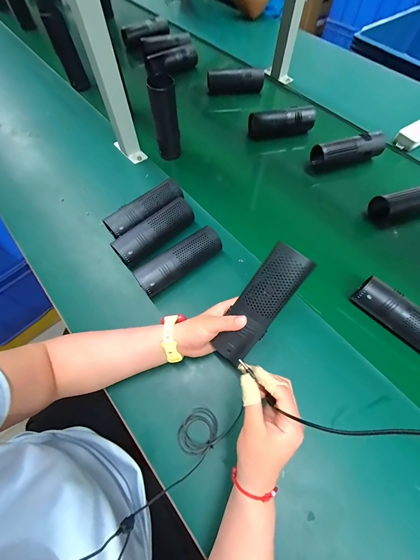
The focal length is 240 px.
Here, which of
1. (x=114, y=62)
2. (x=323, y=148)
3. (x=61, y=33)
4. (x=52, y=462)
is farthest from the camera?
(x=61, y=33)

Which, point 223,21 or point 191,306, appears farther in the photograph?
point 223,21

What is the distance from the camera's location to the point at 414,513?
0.318 m

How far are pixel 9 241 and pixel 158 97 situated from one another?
2.094ft

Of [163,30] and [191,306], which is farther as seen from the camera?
[163,30]

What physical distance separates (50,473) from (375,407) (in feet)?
1.381

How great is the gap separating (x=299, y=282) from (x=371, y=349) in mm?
589

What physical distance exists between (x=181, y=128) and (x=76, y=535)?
108.3 centimetres

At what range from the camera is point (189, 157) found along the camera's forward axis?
1009 mm

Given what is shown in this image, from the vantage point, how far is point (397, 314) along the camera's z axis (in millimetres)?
391

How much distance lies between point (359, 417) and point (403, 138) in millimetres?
681

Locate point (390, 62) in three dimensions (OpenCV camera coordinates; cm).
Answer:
(66.5, -80.0, 89.3)

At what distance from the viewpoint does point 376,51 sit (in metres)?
0.925

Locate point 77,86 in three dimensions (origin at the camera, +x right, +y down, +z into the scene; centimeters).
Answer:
(-39.6, -57.8, 72.6)

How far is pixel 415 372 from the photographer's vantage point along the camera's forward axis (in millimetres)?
629

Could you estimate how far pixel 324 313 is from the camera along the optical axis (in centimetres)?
80.5

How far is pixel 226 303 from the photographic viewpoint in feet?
1.160

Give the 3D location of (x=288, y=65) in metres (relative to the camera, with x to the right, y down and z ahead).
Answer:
(0.241, -0.660, 0.746)

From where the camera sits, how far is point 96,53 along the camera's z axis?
421 mm

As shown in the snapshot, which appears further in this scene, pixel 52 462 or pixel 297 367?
pixel 297 367

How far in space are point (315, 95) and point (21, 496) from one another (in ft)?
3.711

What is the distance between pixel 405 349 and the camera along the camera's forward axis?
0.660 m

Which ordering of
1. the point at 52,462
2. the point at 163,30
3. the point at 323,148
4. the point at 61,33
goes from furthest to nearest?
the point at 163,30 → the point at 61,33 → the point at 323,148 → the point at 52,462
